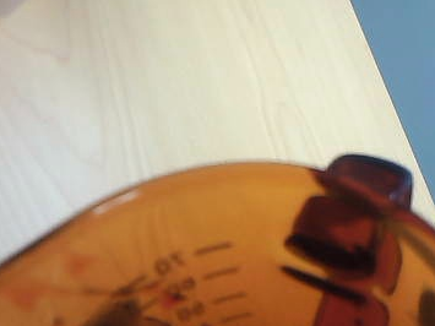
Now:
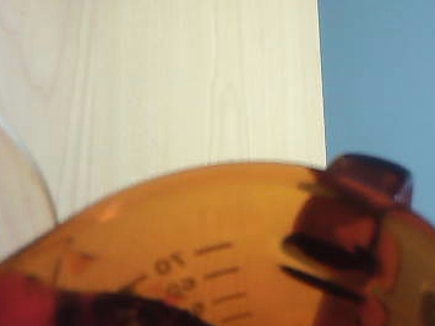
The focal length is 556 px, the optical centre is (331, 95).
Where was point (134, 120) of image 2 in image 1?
[193, 164]
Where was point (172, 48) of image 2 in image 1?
[210, 87]
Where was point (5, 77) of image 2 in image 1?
[56, 162]
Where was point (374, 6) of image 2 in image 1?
out of view
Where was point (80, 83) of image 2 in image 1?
[129, 146]
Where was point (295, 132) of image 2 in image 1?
[367, 128]
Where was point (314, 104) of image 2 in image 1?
[378, 95]
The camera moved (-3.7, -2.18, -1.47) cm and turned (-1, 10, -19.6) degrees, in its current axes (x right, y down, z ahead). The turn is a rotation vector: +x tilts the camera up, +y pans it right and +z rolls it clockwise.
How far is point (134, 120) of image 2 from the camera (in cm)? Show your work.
Same point in image 1: (193, 164)
Lens distortion: small
With the camera's turn undone = (193, 164) rotated by (1, -10, 19.6) degrees = (71, 88)
Shift in x = 71 - 134 = -63 px
Pixels from centre = 71 - 331 = -260 px
Depth = (focal length * move right - pixels from centre * move ahead) / shift = (556 * (-3.7) - (-260) * (-1.47)) / (-63) = (-2057.2 - 382.2) / (-63) = -2439.4 / (-63) = 38.7 cm
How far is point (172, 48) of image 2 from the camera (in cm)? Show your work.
Same point in image 1: (210, 87)
Lens distortion: small
With the camera's turn undone = (210, 87) rotated by (1, -10, 19.6) degrees = (117, 17)
Shift in x = 117 - 172 = -55 px
Pixels from centre = 117 - 331 = -214 px
Depth = (focal length * move right - pixels from centre * move ahead) / shift = (556 * (-3.7) - (-214) * (-1.47)) / (-55) = (-2057.2 - 314.58) / (-55) = -2371.78 / (-55) = 43.1 cm
